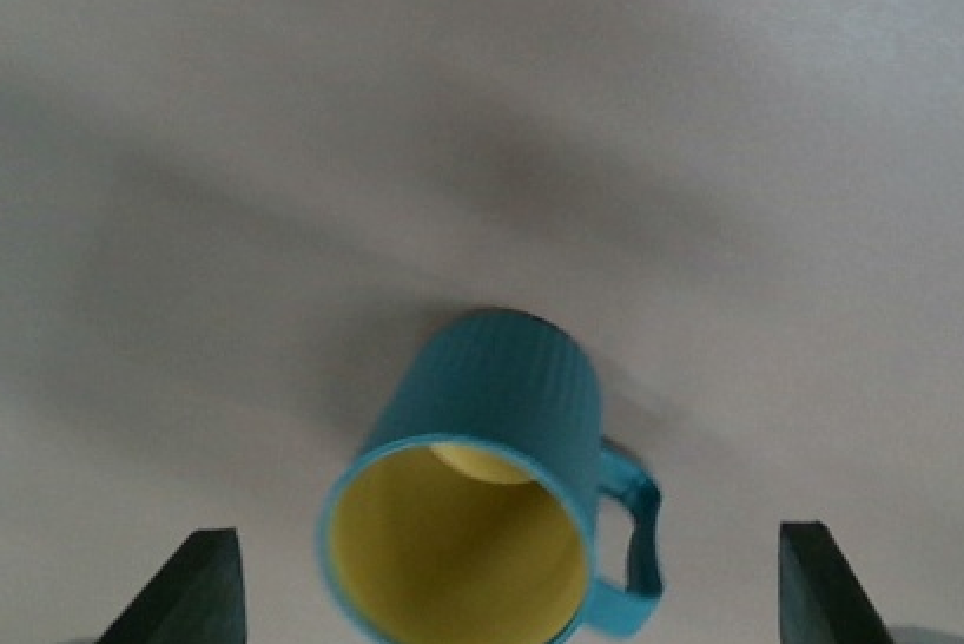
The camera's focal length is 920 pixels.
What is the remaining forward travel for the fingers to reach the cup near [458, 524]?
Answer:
About 15.7 centimetres, forward only.
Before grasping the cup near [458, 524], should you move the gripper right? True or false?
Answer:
false
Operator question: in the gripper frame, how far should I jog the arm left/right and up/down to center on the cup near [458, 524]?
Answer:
Move the gripper 2.8 centimetres left and 7.3 centimetres down.
